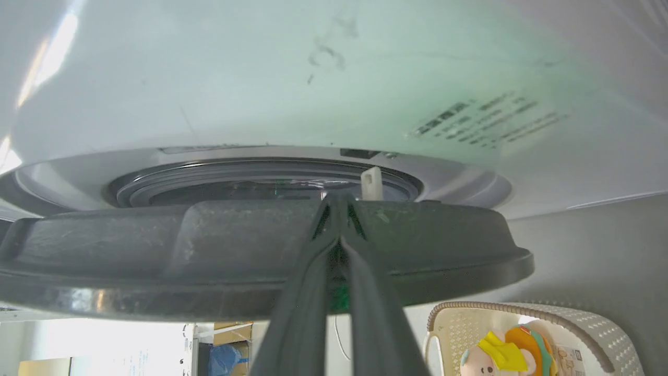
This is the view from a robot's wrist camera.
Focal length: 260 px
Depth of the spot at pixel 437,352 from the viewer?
488 mm
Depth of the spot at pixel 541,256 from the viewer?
458 mm
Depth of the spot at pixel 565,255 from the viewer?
426 mm
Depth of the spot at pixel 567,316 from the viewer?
326 mm
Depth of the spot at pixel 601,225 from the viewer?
386 mm
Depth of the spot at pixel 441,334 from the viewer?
496 mm
